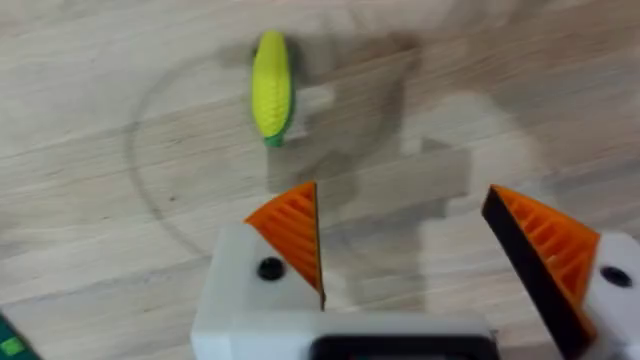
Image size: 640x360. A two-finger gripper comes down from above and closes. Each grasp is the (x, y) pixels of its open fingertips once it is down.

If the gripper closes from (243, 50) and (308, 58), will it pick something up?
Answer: Yes

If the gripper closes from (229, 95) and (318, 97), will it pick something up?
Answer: Yes

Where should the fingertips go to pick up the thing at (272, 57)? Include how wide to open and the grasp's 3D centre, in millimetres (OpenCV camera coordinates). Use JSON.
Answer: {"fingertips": [[242, 88], [305, 90]], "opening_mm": 53, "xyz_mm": [-37, -80, 310]}

